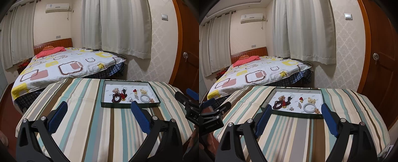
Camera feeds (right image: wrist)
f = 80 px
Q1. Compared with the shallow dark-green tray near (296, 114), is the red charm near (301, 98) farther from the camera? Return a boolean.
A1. True

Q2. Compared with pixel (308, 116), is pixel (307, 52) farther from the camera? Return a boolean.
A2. True

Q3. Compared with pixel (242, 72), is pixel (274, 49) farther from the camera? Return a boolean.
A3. True

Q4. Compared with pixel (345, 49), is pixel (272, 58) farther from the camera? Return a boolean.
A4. True

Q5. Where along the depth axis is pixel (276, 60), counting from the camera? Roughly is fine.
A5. 56 inches

